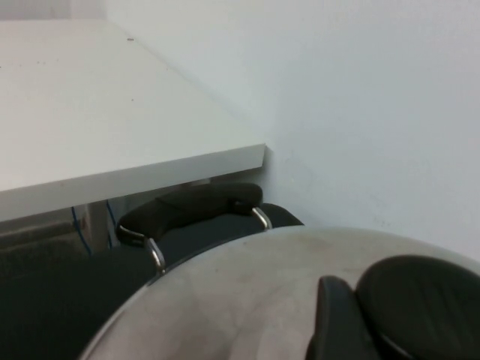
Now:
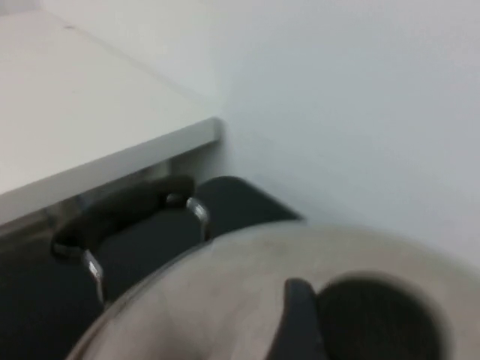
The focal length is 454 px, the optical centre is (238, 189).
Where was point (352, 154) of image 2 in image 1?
[407, 200]
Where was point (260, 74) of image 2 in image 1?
[321, 107]
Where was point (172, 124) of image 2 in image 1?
[221, 143]
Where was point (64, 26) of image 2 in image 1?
[126, 38]
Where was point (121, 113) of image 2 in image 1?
[172, 125]
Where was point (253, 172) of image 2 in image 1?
[293, 204]
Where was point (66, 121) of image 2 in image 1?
[118, 125]
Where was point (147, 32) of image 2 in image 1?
[210, 53]
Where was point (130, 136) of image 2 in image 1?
[178, 148]
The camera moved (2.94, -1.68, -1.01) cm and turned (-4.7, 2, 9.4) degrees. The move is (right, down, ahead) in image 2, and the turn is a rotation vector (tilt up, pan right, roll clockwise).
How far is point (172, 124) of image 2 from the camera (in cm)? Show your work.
Same point in image 1: (221, 143)
Lens distortion: small
With the camera's turn undone = (221, 143) rotated by (4.7, -2, -9.4) degrees = (194, 110)
Disparity in x = 194 − 172 = 22 px
Pixels from centre = 194 − 238 = -44 px
Depth = (focal length × move right − pixels from centre × move ahead) ÷ disparity = (454 × 2.94 − (-44) × (-1.01)) ÷ 22 = (1334.76 − 44.44) ÷ 22 = 1290.32 ÷ 22 = 58.7 cm
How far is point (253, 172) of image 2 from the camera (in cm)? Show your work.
Same point in image 1: (293, 204)
Lens distortion: small
With the camera's turn undone = (293, 204) rotated by (4.7, -2, -9.4) degrees = (276, 159)
Disparity in x = 276 − 253 = 23 px
Pixels from centre = 276 − 238 = 38 px
Depth = (focal length × move right − pixels from centre × move ahead) ÷ disparity = (454 × 2.94 − 38 × (-1.01)) ÷ 23 = (1334.76 − (-38.38)) ÷ 23 = 1373.14 ÷ 23 = 59.7 cm
